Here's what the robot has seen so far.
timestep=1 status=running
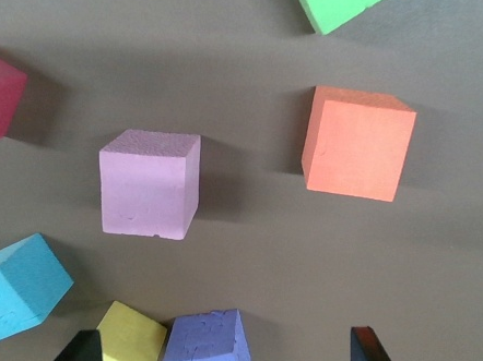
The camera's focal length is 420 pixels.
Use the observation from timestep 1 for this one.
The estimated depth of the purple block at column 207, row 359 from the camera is 13.6 in.
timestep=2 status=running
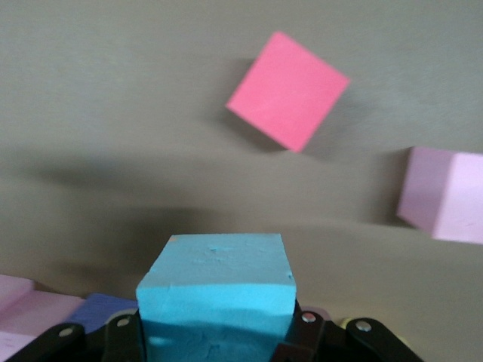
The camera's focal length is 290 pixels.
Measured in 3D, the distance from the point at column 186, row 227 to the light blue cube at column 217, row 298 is 6.9 in.
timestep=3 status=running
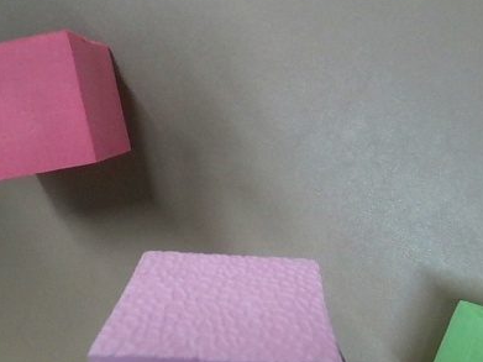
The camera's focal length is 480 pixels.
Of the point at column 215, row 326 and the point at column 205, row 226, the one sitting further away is the point at column 205, row 226.
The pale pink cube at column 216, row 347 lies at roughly 4.9 in from the camera.
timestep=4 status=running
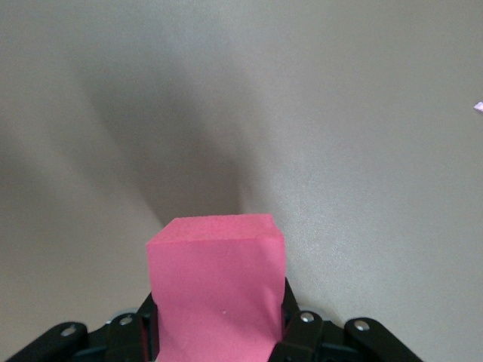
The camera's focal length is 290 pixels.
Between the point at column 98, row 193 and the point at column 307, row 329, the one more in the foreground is the point at column 307, row 329.
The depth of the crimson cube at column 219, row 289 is 4.8 in.
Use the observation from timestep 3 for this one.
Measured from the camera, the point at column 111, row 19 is 10.2 in away.
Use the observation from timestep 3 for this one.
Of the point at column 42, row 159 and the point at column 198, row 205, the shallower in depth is the point at column 42, row 159.
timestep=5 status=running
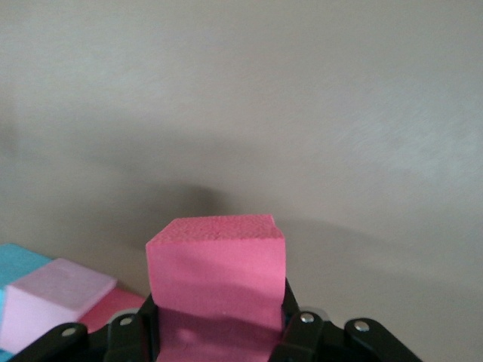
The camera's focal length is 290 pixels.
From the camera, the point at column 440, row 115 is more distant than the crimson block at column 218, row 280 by 4.3 in.
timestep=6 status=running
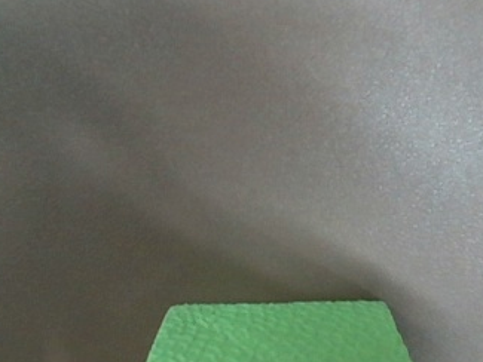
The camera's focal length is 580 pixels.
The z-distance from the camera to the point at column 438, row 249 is 6.1 in.
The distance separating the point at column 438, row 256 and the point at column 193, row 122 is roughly 3.0 in.
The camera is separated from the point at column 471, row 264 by 6.1 in.
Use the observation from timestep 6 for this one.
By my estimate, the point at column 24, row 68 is 6.0 in from the camera.
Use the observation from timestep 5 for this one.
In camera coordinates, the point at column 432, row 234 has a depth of 9.6 in.
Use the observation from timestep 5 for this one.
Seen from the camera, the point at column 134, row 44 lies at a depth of 10.0 in.
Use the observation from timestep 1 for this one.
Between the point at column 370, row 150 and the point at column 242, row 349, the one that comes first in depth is the point at column 370, row 150.
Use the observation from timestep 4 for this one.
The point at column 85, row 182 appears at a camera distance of 9.5 in.
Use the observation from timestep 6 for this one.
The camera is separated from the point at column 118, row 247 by 6.3 in.
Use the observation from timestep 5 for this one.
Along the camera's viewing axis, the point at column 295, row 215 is 10.1 in out.
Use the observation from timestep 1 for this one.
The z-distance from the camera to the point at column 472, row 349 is 15.3 in.
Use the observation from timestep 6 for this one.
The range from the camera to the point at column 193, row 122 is 6.0 in.
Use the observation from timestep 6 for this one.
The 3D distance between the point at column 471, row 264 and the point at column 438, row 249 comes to 0.4 in.
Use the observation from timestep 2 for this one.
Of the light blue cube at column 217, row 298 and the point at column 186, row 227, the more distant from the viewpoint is the point at column 186, row 227.
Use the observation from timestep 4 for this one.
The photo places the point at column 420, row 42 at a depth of 8.8 in.
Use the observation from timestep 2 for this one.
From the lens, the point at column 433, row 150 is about 8.8 in away.
